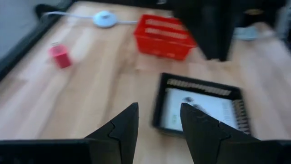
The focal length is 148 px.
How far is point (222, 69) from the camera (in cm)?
37.7
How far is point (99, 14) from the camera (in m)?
0.455
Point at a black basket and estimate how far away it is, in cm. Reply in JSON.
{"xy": [156, 104], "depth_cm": 24.6}
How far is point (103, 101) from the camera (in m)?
0.296
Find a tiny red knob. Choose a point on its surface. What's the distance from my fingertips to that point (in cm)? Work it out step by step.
Where the fingertips would meet: at (160, 109), depth: about 11.0 cm
Tiny red knob: at (60, 55), depth: about 31.9 cm
Ahead = object depth - fingertip depth = 31.9 - 11.0 = 20.9 cm
Right of the fingertips: about -19.9 cm
Down from the fingertips: about -8.0 cm
Straight-line distance = sqrt(ahead^2 + right^2 + down^2) = sqrt(20.9^2 + (-19.9)^2 + (-8.0)^2) = 29.9 cm
